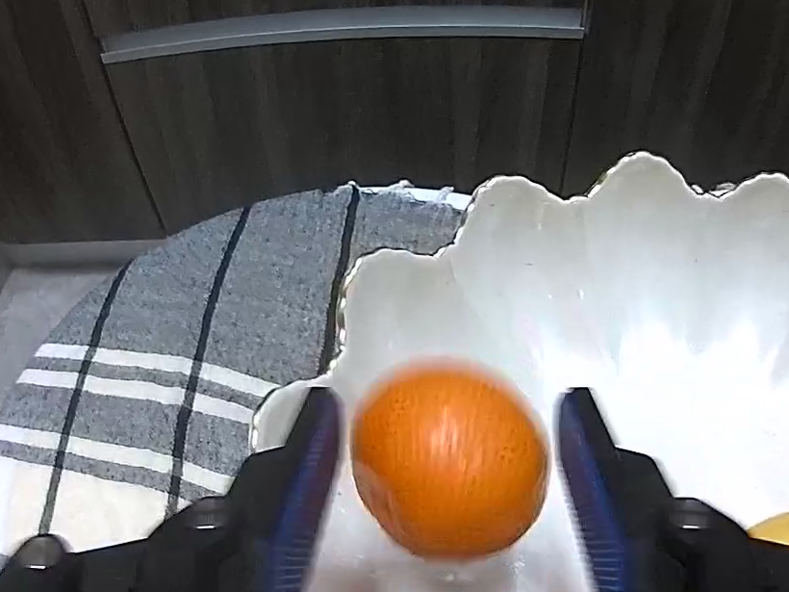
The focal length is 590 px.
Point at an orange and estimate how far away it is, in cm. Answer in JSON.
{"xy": [446, 450], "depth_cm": 10.0}
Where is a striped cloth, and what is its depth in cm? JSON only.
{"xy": [126, 421], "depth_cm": 22.4}
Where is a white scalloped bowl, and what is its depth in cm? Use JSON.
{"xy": [778, 360], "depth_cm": 22.7}
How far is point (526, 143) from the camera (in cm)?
74.4
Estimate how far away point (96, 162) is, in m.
0.730
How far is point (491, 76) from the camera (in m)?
0.669
